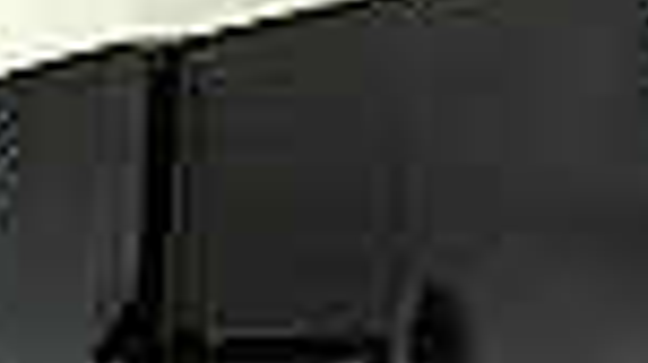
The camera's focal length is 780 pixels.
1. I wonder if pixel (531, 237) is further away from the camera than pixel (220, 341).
No.
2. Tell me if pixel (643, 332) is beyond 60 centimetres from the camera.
No.
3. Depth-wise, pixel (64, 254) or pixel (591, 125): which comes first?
Pixel (591, 125).
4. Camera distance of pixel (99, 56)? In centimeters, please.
58.3 centimetres.
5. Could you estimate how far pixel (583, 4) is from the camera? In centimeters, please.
43.9 centimetres.
